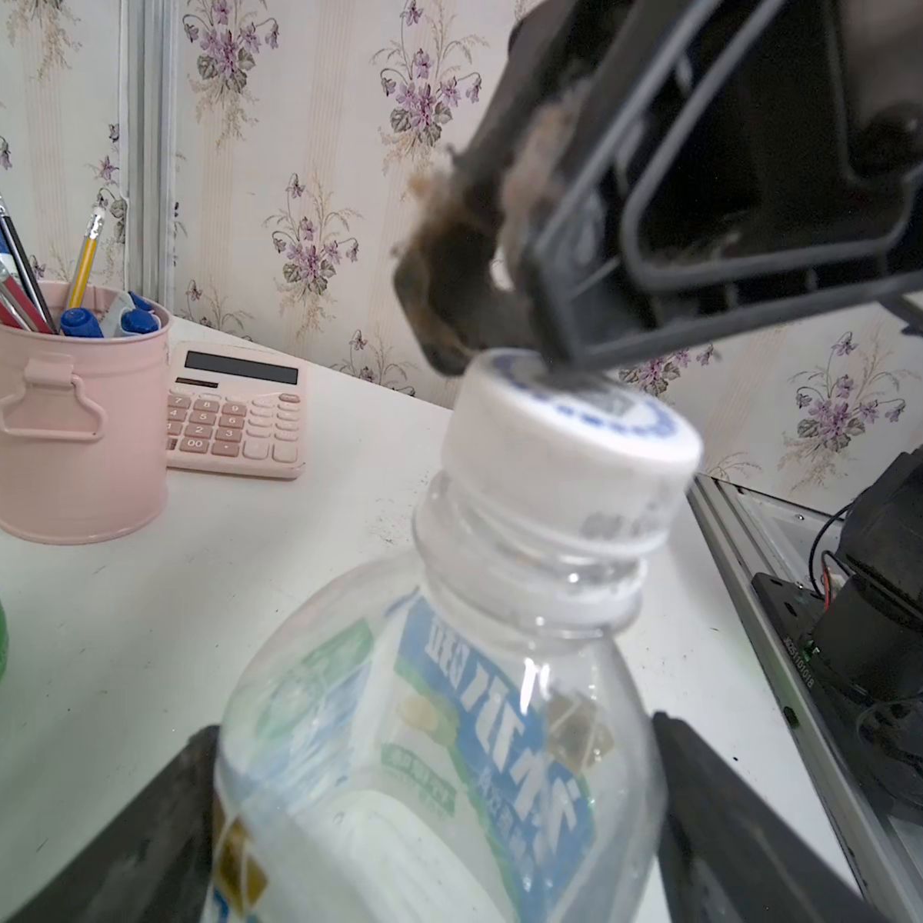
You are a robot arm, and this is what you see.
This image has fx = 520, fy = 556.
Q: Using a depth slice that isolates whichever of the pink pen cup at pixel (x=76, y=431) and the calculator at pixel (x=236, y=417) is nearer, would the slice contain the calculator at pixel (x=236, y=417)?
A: No
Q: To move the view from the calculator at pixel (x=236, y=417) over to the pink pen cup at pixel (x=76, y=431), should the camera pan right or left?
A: Left
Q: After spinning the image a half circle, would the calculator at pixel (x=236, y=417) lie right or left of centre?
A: Right
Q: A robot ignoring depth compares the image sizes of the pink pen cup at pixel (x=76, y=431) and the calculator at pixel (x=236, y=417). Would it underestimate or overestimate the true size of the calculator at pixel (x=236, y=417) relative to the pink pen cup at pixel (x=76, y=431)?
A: Underestimate
